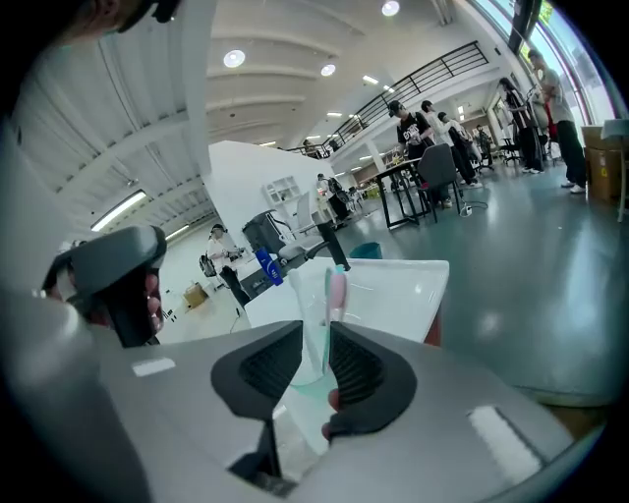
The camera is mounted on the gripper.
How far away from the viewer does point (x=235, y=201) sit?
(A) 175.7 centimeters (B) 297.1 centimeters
(B) 297.1 centimeters
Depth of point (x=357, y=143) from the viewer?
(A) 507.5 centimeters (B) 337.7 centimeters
(A) 507.5 centimeters
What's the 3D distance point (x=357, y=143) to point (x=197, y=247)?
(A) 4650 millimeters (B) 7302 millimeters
(B) 7302 millimeters
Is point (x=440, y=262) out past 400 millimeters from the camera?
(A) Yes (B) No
(B) No
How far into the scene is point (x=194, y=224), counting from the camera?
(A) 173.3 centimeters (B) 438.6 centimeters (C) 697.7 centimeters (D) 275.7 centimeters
(B) 438.6 centimeters
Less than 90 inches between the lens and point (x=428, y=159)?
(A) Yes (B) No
(A) Yes
